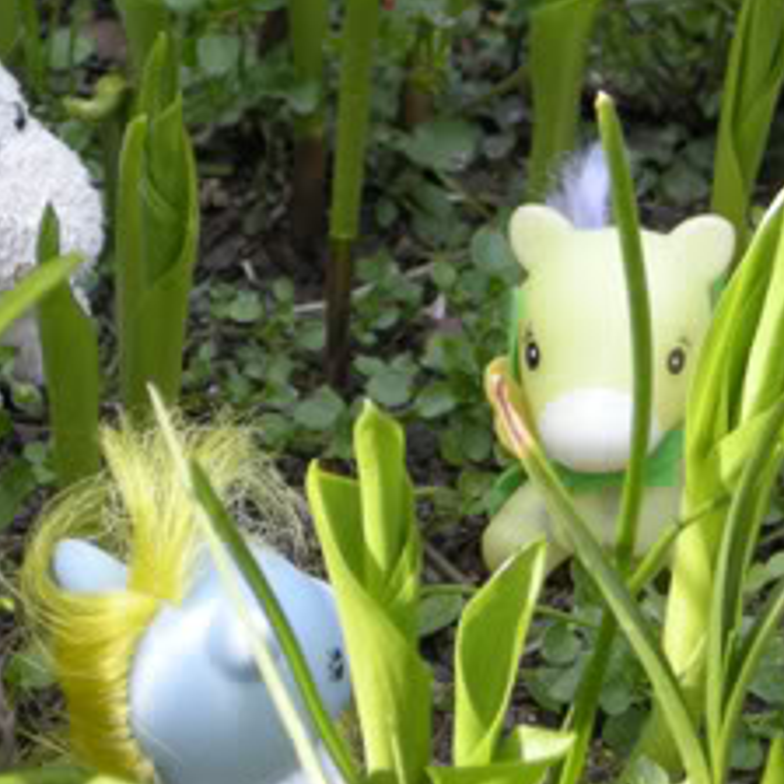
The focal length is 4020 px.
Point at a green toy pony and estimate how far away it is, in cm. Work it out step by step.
Location: (600, 355)
Endpoints: (565, 558), (600, 148)
Size in the image = √((600 − 565)² + (558 − 148)²) = 411 px
True size ≈ 6.6 cm
Depth = focal length × true size / size in the image = 4020 × 6.6 / 411 = 64.6 cm
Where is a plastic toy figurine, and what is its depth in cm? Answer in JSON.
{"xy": [190, 670], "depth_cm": 57.2}
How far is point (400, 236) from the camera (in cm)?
75.8
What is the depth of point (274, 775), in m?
0.581
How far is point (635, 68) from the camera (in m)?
0.775
